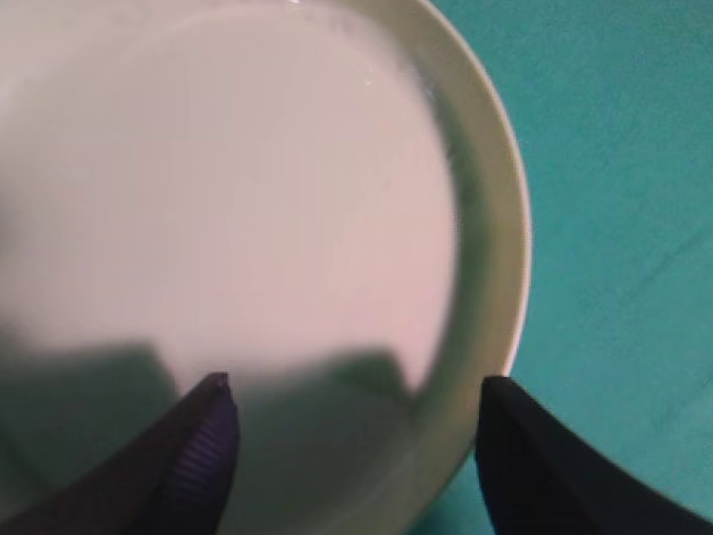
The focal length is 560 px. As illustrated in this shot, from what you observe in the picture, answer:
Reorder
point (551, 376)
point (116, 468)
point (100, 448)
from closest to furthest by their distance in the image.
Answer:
point (116, 468)
point (100, 448)
point (551, 376)

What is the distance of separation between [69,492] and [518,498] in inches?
2.76

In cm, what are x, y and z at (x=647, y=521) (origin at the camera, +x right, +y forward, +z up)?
(3.5, 6.8, -3.0)

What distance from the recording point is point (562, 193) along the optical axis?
19.0 centimetres

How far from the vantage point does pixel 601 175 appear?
192 millimetres

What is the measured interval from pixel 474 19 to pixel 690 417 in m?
0.151

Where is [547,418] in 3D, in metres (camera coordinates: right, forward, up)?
(0.033, 0.096, -0.026)

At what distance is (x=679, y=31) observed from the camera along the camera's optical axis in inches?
7.84

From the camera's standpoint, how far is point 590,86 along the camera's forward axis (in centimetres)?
19.8

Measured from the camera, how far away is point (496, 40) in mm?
199

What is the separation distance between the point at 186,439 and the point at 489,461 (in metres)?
0.059

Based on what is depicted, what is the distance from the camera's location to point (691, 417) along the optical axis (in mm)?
176

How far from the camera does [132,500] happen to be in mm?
72

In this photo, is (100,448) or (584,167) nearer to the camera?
(100,448)

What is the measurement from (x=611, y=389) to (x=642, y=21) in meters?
0.132

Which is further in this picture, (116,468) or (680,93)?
(680,93)

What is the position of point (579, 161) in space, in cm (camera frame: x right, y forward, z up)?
(7.8, 19.3, 3.7)

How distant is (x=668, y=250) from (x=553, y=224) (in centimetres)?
3.8

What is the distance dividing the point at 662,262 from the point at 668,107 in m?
0.056

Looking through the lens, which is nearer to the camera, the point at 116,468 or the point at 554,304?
the point at 116,468

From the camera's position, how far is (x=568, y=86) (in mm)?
199

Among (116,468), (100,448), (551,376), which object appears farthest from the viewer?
(551,376)

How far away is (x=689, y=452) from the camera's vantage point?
0.571 feet
